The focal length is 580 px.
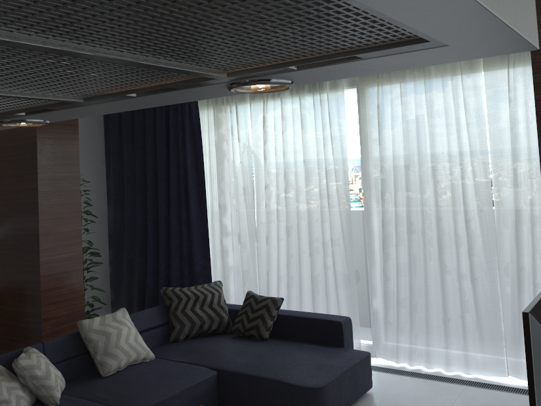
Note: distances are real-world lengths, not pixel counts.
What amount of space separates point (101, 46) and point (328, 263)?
211 inches

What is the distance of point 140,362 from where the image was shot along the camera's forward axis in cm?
468

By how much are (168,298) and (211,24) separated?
519 centimetres

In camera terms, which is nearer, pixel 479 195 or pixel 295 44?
pixel 295 44

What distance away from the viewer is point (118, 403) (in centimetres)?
393

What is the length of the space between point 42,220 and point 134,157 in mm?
1803

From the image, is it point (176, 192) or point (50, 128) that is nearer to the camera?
point (50, 128)

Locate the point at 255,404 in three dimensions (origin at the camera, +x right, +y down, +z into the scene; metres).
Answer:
(-0.10, 1.41, 4.30)

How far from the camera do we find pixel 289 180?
577cm

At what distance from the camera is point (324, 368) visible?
434 cm

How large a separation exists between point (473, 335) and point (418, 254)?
76cm

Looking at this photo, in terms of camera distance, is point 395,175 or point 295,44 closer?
point 295,44

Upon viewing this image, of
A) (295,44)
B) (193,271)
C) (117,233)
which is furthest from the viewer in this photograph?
(117,233)

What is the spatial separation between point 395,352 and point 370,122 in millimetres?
2018

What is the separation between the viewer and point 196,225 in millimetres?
6429

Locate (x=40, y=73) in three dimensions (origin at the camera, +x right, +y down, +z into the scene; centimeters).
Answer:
(-15, -9, 38)

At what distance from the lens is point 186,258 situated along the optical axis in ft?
21.5

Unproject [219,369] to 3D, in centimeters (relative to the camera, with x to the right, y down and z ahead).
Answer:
(-38, 122, 448)

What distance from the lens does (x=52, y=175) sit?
542 centimetres

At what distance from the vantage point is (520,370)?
4.63 meters

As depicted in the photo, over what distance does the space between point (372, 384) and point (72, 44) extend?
15.3 ft

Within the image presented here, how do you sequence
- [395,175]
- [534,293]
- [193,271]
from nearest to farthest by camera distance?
[534,293] → [395,175] → [193,271]

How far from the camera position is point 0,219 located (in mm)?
5664
